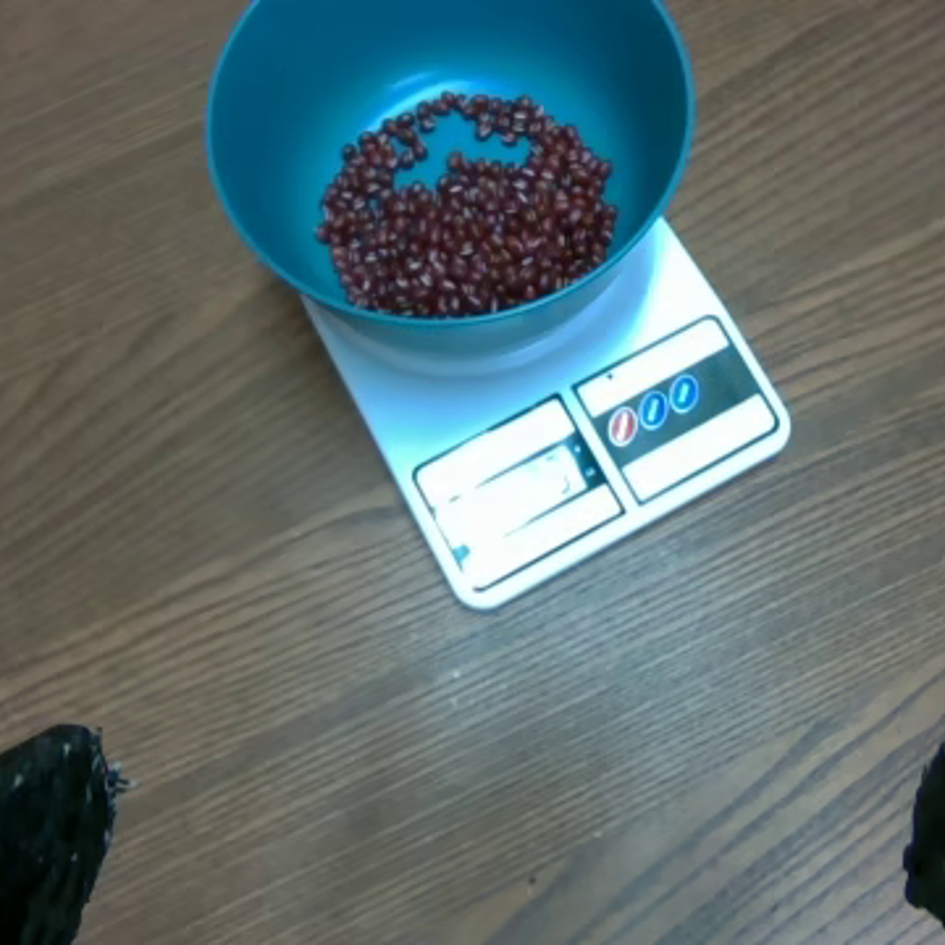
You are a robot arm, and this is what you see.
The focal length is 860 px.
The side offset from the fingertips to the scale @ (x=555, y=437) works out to 1.2 centimeters right.
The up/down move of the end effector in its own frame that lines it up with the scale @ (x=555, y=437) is 6.6 centimeters down.
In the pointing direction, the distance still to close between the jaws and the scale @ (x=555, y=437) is 24.5 centimeters.
